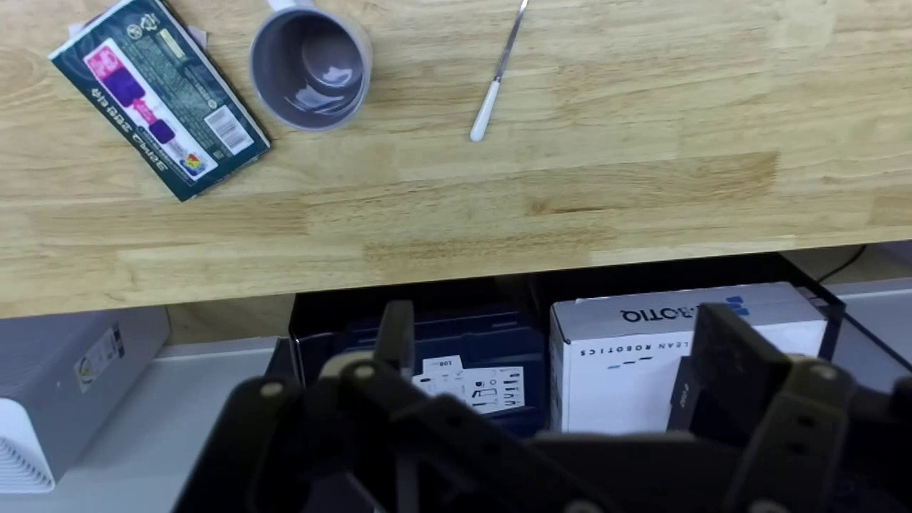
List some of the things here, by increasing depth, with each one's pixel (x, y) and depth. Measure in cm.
1. dark green packet: [134, 62]; 45.1 cm
2. gray mug: [310, 65]; 48.1 cm
3. white handled knife: [479, 127]; 51.6 cm
4. white cardboard box: [615, 360]; 84.4 cm
5. white cardboard box: [141, 459]; 113.1 cm

